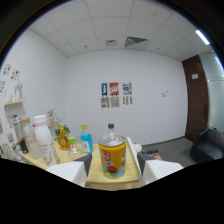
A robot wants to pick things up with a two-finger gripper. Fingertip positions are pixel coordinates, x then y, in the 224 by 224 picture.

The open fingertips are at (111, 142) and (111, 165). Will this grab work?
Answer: Yes

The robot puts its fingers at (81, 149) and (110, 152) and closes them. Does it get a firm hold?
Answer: No

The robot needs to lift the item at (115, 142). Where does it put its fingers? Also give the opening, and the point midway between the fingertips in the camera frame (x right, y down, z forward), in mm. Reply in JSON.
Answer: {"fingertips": [[98, 149], [129, 151]], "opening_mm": 66, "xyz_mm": [2, 78, 167]}

